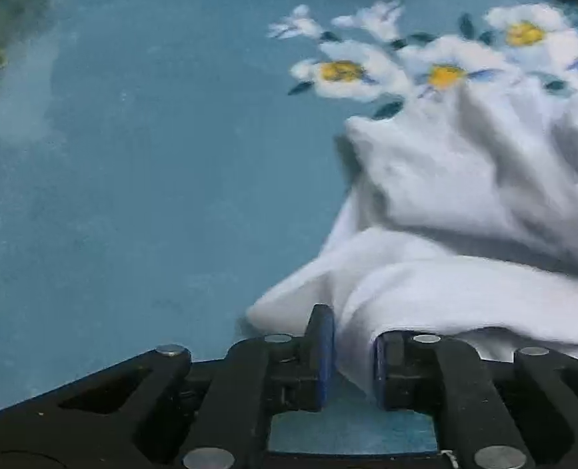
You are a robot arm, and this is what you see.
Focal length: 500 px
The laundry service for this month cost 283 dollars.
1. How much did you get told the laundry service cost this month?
The laundry service cost 283 dollars this month.
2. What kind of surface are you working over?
A teal, flower-patterned fabric surface
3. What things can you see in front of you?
I can see a crumpled white cloth, a teal fabric surface with a floral pattern, and dark gripper parts at the bottom.
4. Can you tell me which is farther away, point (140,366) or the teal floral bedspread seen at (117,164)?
teal floral bedspread seen at (117,164)
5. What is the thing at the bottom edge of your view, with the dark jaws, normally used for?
It is a gripper, used for grasping and holding objects.
